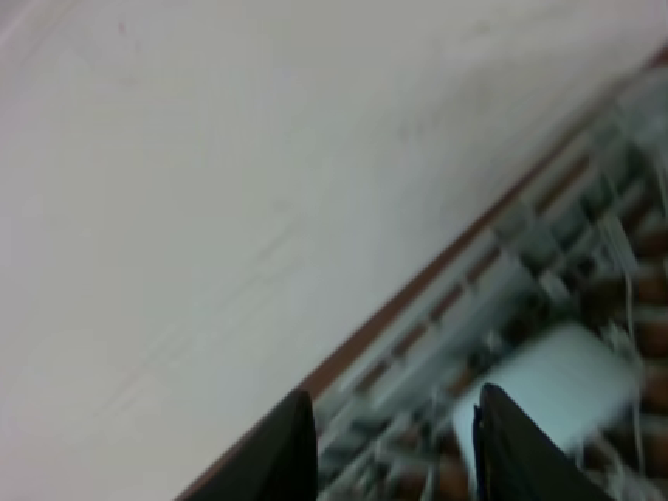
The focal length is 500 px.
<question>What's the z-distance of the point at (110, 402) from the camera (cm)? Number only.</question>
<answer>43.0</answer>
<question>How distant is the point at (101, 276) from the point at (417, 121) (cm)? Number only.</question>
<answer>25.0</answer>
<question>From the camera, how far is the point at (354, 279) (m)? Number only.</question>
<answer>0.451</answer>
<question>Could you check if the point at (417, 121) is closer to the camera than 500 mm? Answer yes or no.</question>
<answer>Yes.</answer>
